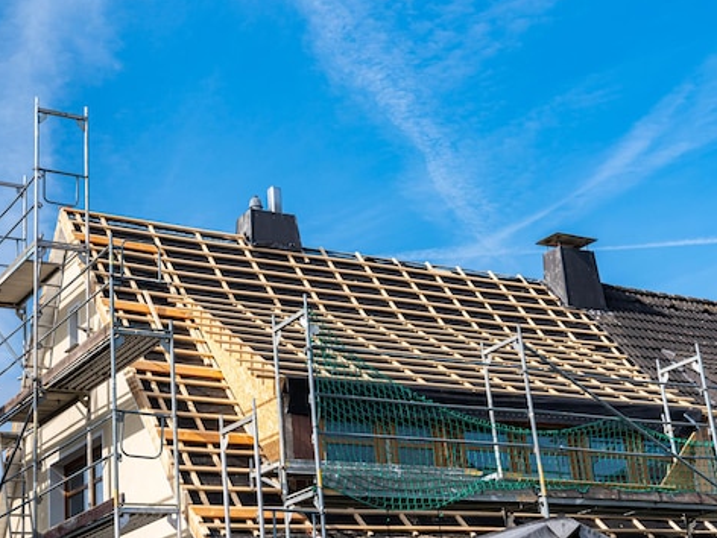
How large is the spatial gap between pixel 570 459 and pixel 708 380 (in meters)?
3.77

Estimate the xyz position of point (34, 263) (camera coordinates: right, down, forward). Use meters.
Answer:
(-4.05, -0.07, 15.65)

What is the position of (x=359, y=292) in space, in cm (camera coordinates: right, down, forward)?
(1, 32, 1722)

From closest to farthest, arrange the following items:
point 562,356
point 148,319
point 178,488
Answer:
point 178,488 < point 148,319 < point 562,356

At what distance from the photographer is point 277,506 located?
1206 cm

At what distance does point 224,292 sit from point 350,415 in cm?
361

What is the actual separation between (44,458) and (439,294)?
237 inches

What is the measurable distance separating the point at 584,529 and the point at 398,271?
11125 mm

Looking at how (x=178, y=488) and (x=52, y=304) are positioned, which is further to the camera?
(x=52, y=304)

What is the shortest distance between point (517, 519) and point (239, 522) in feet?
10.6

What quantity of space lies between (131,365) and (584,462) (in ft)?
17.2

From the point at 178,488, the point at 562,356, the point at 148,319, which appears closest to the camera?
the point at 178,488

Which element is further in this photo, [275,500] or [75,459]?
[75,459]

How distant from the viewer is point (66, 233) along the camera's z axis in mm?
16089

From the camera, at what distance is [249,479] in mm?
12496

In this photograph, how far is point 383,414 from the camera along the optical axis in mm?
12958

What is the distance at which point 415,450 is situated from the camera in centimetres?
1327

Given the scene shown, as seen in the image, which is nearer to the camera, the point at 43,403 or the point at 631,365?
the point at 43,403

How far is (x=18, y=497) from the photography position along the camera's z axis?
1562 cm

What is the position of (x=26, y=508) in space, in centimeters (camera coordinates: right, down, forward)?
(-428, 309, 1614)

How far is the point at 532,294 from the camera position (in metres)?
19.5

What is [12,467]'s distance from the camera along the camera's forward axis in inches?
648

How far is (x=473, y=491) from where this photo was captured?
1241cm
